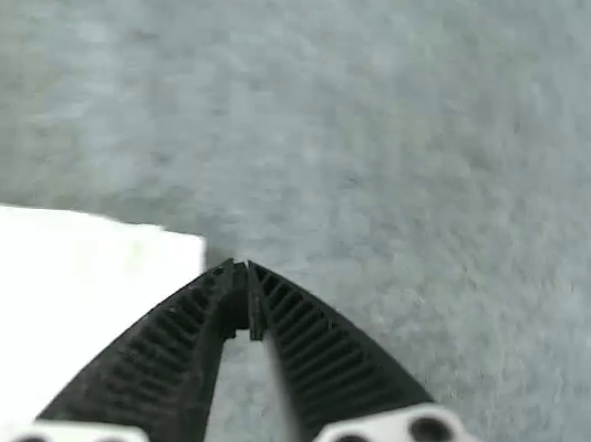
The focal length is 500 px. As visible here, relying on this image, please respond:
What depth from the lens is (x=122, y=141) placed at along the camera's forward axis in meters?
0.223

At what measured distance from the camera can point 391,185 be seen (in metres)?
0.249

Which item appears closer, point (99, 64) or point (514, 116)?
point (99, 64)

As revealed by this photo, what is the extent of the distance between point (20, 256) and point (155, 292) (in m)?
0.060

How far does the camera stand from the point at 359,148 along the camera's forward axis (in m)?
0.246

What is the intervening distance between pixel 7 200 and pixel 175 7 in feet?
0.376

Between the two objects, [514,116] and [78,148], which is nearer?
[78,148]

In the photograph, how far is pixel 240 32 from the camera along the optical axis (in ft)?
0.763

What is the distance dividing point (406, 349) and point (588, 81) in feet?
0.554

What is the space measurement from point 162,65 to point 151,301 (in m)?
0.108

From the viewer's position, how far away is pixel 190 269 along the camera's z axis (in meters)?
0.231

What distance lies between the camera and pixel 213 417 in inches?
9.23

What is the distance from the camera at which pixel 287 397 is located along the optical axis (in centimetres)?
9.0

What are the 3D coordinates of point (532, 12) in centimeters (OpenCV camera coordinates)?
(12.2, -10.8, 26.1)

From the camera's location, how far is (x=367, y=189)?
24.7cm

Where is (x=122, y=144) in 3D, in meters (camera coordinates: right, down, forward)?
(-0.078, -0.035, 0.223)

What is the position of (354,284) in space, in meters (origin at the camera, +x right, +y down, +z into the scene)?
(0.029, 0.031, 0.246)

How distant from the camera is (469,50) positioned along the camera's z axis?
25.5 centimetres

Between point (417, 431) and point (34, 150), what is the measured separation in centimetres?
20.0

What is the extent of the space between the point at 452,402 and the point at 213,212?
0.150m
